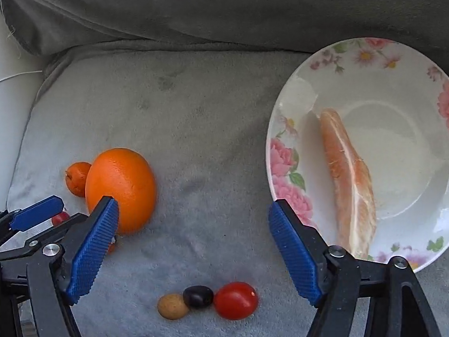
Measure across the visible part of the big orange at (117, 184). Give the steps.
Actual size ≈ 6.6 cm
Edges: (91, 164), (153, 213)
Size in the image = √((153 - 91)² + (213 - 164)²) = 79 px
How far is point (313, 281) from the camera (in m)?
0.059
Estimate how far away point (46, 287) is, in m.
0.050
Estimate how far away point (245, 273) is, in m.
0.165
